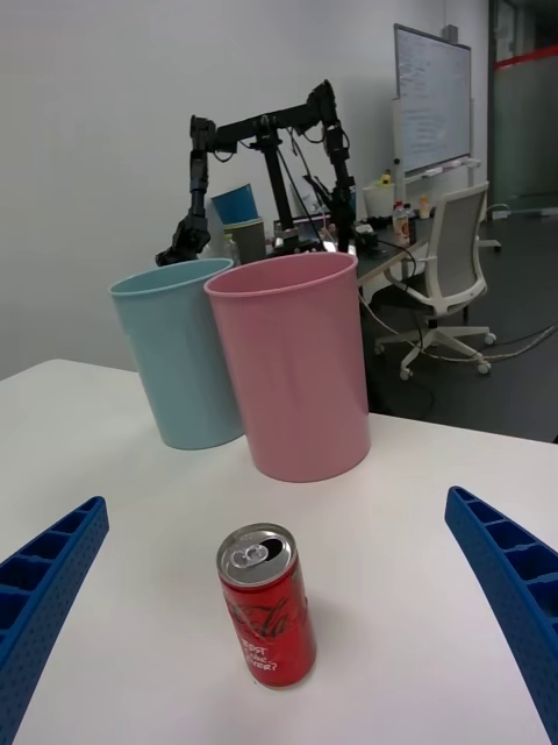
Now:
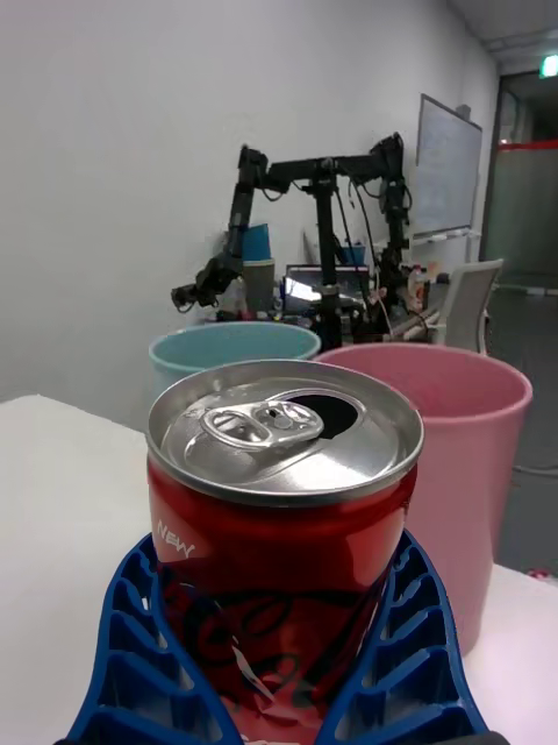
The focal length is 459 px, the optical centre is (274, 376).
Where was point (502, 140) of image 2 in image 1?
[500, 55]
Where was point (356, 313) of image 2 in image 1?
[313, 250]
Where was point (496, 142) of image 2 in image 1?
[494, 59]
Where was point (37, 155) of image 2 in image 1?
[26, 153]
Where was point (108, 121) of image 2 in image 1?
[84, 111]
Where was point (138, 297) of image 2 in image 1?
[139, 271]
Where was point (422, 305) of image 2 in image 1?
[409, 240]
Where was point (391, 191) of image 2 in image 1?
[330, 135]
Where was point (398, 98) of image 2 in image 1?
[373, 32]
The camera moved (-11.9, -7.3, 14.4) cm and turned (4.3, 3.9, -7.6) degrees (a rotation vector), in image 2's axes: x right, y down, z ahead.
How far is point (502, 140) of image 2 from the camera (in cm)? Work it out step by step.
In image 1: (500, 55)
Lens distortion: too large to triangulate
Estimated depth: about 606.5 cm
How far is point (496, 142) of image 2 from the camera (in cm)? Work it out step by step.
In image 1: (494, 59)
Lens distortion: too large to triangulate
Estimated depth: about 602.6 cm
